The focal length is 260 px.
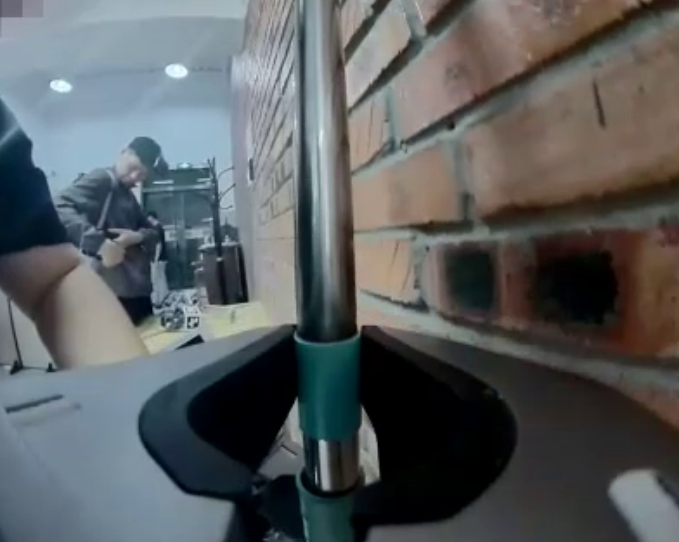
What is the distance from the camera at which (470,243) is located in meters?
0.138

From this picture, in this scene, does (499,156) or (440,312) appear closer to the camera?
(499,156)

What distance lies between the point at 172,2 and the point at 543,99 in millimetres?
2120

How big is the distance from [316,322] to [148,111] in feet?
20.234

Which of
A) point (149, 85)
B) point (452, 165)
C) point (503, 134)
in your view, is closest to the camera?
point (503, 134)

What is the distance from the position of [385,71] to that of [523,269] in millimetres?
167

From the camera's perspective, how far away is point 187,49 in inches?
49.37

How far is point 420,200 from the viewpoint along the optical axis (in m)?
0.167

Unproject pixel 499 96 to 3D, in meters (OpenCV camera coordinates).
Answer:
(0.078, -0.077, 0.093)

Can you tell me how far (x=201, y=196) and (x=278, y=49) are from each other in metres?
5.255

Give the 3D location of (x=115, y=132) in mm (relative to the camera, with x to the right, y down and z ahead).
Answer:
(-4528, -2476, 3680)

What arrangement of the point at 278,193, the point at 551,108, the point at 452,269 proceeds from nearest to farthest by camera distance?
the point at 551,108, the point at 452,269, the point at 278,193

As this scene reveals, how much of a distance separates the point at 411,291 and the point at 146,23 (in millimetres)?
2099

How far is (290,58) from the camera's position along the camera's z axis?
1.204 ft

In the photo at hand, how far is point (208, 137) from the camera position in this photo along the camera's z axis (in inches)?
173.44

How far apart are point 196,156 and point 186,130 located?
601 mm

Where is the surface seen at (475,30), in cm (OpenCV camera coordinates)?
(7.3, -11.6, 8.7)

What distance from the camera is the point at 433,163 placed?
0.478 ft

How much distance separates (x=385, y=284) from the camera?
0.230 meters

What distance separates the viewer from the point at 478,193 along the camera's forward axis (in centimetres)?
12.3

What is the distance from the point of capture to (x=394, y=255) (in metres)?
0.210

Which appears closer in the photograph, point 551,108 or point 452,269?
point 551,108

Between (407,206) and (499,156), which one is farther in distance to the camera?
(407,206)
